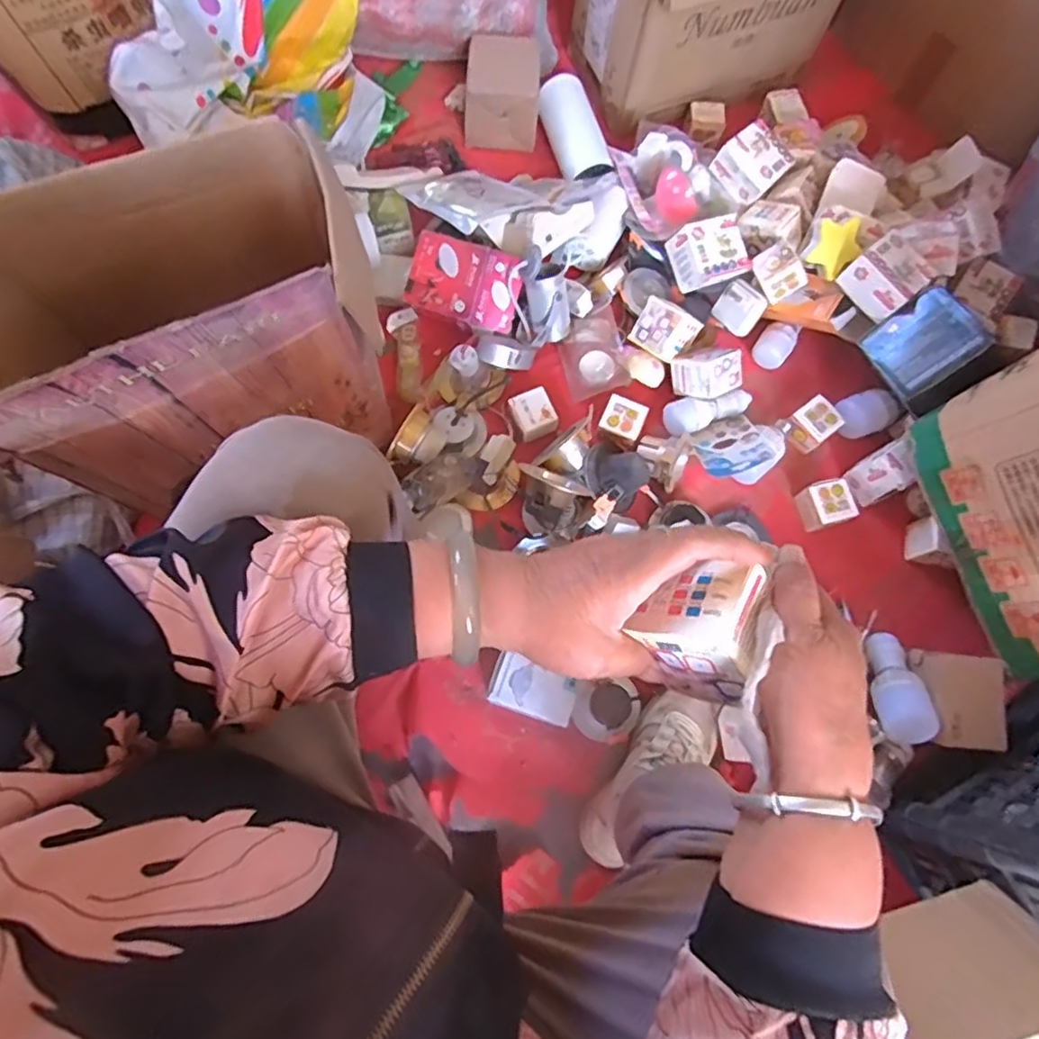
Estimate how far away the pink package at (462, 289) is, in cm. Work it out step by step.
Endpoints: (410, 268), (518, 300)
Actual size ≈ 15.7 cm
Apparent size = √((518 - 410)² + (300 - 268)²) = 113 px
Focal length ≈ 640 px
Distance = focal length × actual size / apparent size = 640 × 15.7 / 113 = 88.9 cm
